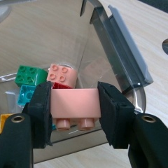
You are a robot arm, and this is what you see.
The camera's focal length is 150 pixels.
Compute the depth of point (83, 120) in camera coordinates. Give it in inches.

3.7in

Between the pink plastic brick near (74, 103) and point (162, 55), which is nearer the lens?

The pink plastic brick near (74, 103)

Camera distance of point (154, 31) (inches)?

13.5in

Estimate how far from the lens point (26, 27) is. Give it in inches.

7.7in

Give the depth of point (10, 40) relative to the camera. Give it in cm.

20.6cm

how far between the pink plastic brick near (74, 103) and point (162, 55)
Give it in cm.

28.0cm

